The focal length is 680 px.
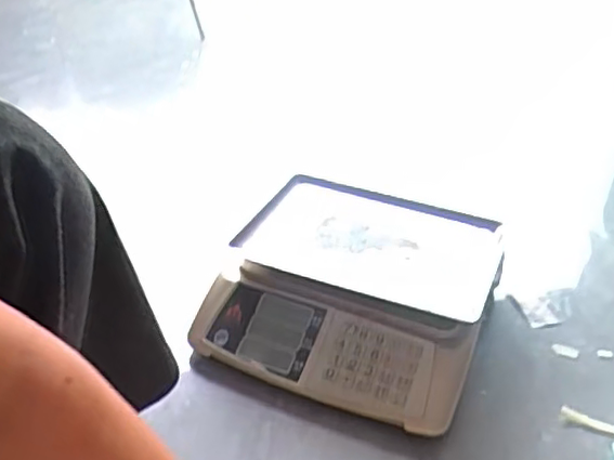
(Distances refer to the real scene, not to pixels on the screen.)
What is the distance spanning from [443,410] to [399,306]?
132mm

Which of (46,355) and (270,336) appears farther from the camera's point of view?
(270,336)

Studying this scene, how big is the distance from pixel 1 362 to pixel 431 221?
748mm

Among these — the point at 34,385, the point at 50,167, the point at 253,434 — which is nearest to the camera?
the point at 34,385

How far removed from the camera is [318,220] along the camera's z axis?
3.139 feet

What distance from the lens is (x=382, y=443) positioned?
30.19 inches

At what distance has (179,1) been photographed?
6.986 ft

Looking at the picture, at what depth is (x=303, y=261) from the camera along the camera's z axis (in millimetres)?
906

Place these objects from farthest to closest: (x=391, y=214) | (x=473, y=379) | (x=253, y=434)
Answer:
(x=391, y=214) → (x=473, y=379) → (x=253, y=434)

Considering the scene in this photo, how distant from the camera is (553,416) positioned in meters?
0.813

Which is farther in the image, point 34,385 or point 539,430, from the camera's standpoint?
point 539,430

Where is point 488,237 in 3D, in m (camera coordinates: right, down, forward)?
(0.251, 0.010, 0.936)

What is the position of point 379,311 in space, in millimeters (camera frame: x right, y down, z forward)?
(88, 99, 826)

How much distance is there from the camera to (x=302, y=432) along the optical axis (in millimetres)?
774

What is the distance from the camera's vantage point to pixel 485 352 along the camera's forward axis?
0.890 m

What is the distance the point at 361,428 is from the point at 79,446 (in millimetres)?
516

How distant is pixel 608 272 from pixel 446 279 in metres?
0.332

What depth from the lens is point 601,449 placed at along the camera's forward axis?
2.536 ft

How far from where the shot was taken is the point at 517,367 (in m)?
0.874

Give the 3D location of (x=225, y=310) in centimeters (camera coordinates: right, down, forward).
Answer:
(-10.3, 10.2, 85.7)

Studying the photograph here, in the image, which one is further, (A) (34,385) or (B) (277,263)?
(B) (277,263)

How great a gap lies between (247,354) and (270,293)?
0.084 m

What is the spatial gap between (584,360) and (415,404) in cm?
27.7
